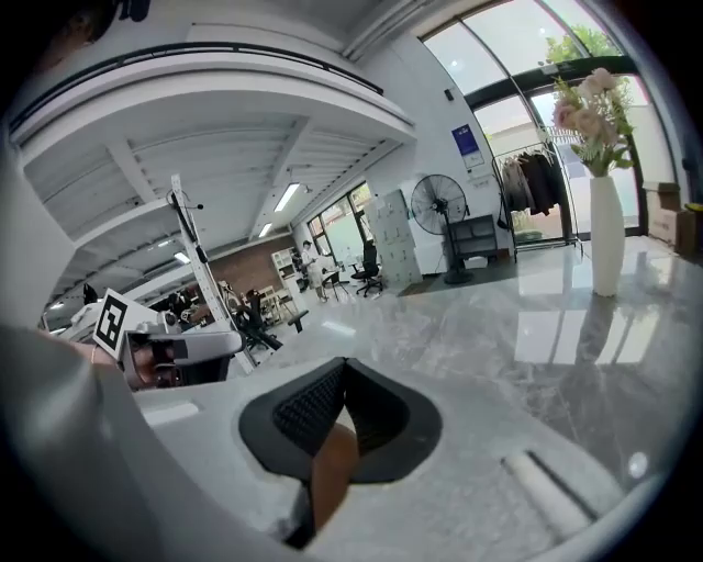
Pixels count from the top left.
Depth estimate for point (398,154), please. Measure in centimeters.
about 263.4 centimeters
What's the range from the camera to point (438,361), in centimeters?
about 22.7 centimeters
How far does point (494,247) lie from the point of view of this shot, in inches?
about 77.3 inches
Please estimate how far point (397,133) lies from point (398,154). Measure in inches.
about 25.5 inches
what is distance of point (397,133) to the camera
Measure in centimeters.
about 202.4 centimeters
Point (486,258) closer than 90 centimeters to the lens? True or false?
false
